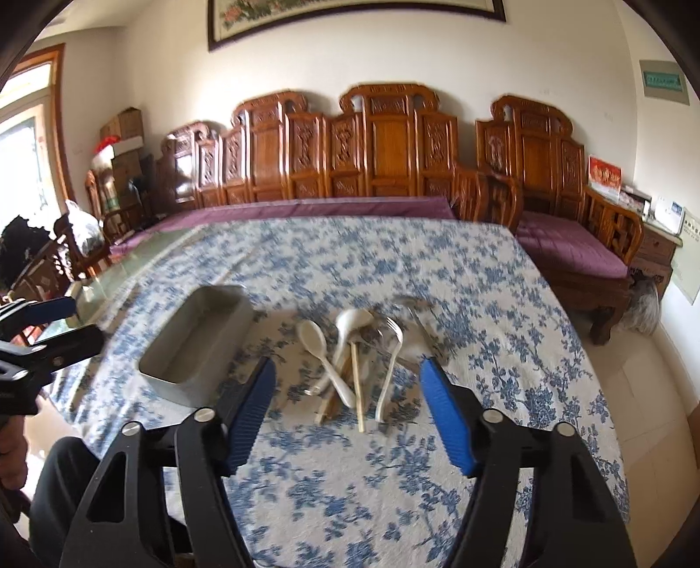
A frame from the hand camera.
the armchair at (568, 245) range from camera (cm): 76.1
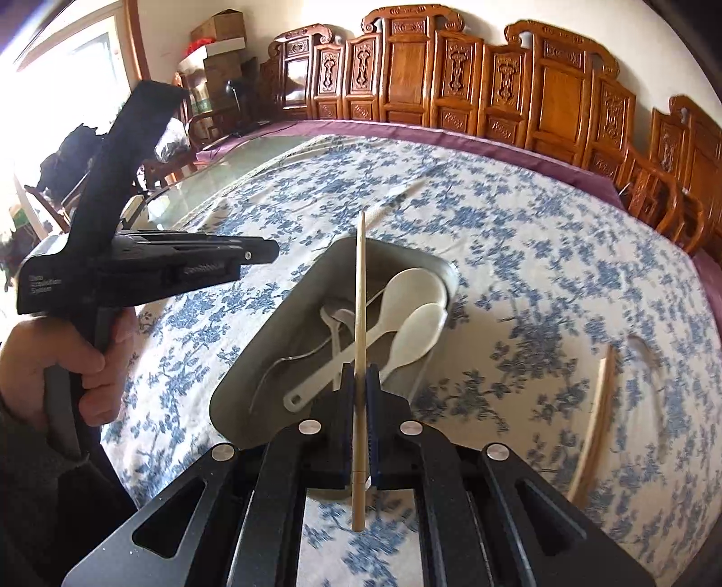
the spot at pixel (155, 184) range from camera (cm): 110.8
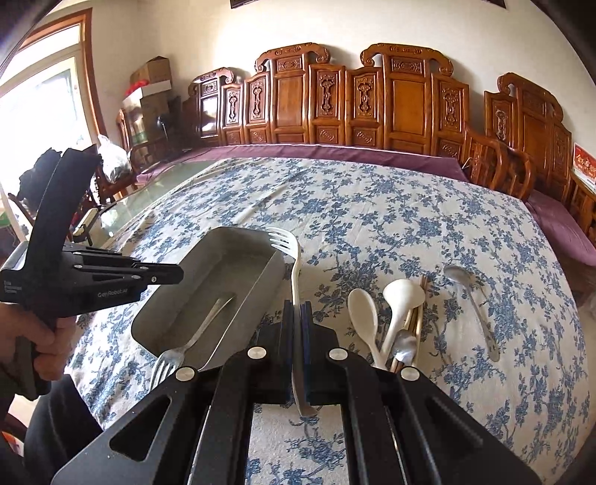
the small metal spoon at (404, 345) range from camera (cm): 21.0
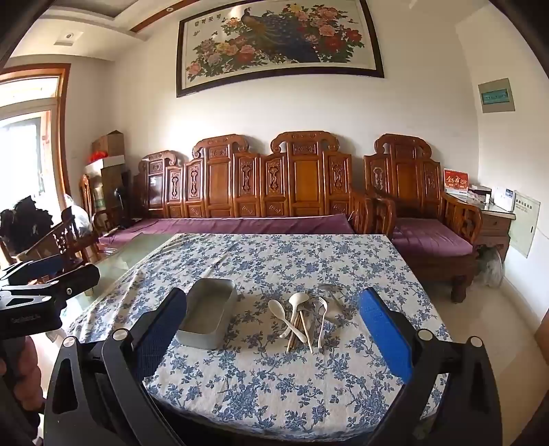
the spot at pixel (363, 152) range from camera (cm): 144.2
